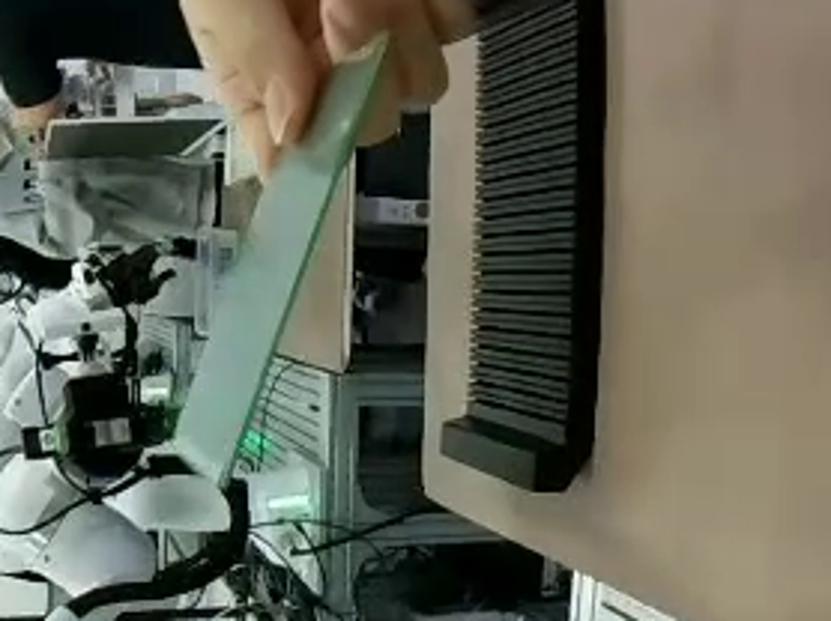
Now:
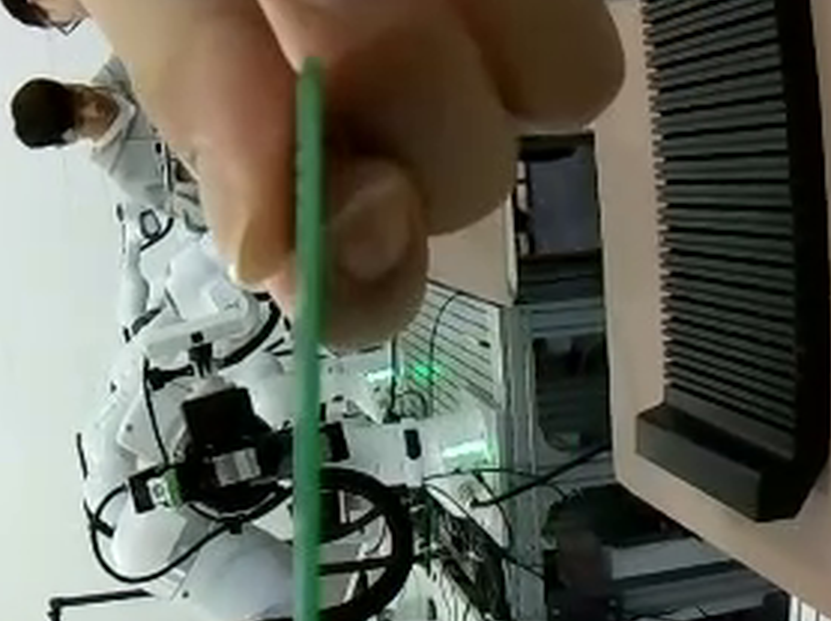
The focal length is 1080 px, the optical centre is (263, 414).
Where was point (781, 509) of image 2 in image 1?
[553, 483]
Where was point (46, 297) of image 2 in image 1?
out of view
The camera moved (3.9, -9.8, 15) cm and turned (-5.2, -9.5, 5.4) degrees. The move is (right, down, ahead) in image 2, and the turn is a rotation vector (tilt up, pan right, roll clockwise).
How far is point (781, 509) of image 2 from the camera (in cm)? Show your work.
Match in image 1: (553, 483)
Lens distortion: too large to triangulate
Estimated depth: about 56.9 cm
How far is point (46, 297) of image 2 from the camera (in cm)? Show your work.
Match in image 1: out of view, so can't triangulate
Estimated depth: about 502.2 cm
